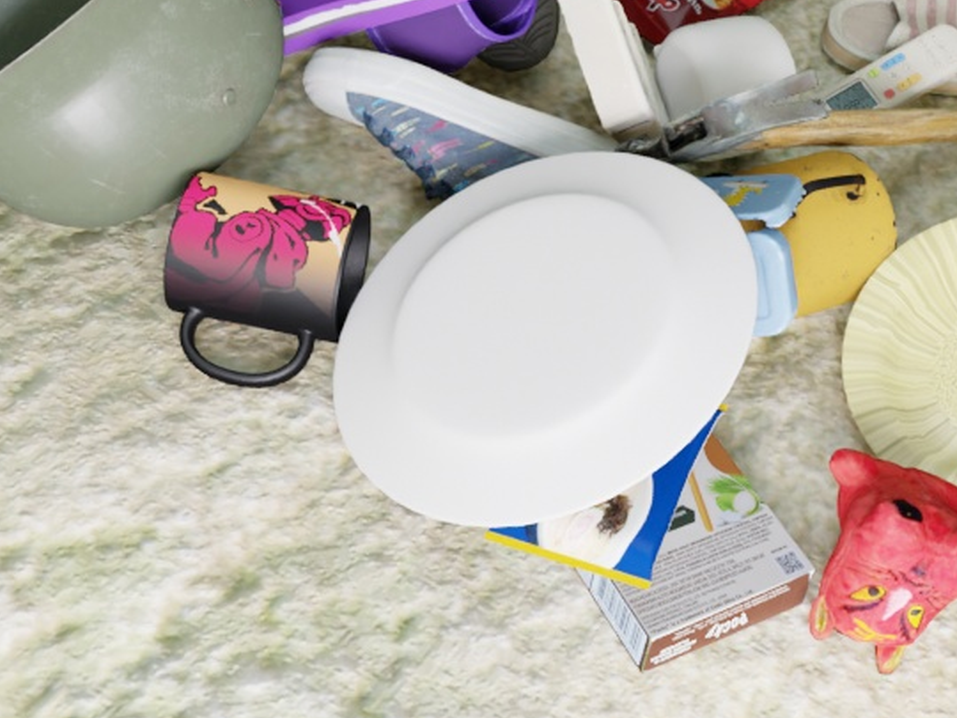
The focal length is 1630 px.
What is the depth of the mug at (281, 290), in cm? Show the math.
Opposite edges: (263, 183), (263, 387)
Real span across the line of sight ~ 11.7 cm
Span in the image = 387 - 183 = 204 px
Depth = focal length * real span / span in the image = 1630 * 11.7 / 204 = 93.5 cm
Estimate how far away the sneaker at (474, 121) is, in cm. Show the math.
Opposite edges: (316, 50), (586, 152)
Real span across the line of sight ~ 18.6 cm
Span in the image = sqrt((586 - 316)**2 + (152 - 50)**2) = 289 px
Depth = focal length * real span / span in the image = 1630 * 18.6 / 289 = 104.9 cm
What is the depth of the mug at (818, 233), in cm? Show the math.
Opposite edges: (796, 157), (850, 302)
Real span across the line of sight ~ 9.4 cm
Span in the image = sqrt((850 - 796)**2 + (302 - 157)**2) = 155 px
Depth = focal length * real span / span in the image = 1630 * 9.4 / 155 = 98.9 cm
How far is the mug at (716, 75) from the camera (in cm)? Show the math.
Opposite edges: (657, 88), (783, 35)
Real span across the line of sight ~ 9.4 cm
Span in the image = sqrt((783 - 657)**2 + (88 - 35)**2) = 137 px
Depth = focal length * real span / span in the image = 1630 * 9.4 / 137 = 111.8 cm
